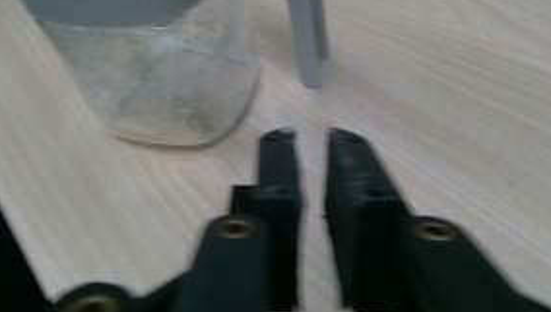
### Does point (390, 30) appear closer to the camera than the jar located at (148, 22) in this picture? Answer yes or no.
no

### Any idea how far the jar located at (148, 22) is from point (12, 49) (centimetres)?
17.2 centimetres

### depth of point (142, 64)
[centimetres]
14.9 centimetres

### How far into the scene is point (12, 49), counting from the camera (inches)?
10.0 inches

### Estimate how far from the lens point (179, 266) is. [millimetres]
157 millimetres

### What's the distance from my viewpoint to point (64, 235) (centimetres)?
17.0 centimetres

